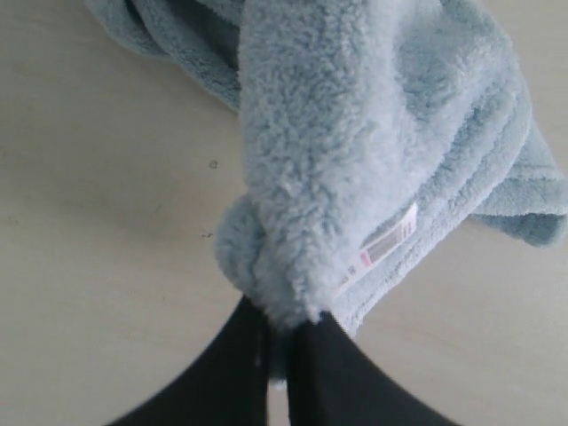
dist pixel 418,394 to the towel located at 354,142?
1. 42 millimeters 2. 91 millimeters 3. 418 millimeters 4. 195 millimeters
4

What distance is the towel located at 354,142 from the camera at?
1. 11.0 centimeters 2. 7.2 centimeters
1

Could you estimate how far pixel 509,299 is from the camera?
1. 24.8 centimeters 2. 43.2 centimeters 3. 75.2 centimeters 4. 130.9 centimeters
1

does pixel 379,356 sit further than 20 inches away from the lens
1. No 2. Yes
1

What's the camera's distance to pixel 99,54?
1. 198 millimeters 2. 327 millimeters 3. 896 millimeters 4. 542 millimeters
1

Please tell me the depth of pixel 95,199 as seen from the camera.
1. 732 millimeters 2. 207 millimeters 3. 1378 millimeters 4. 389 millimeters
2

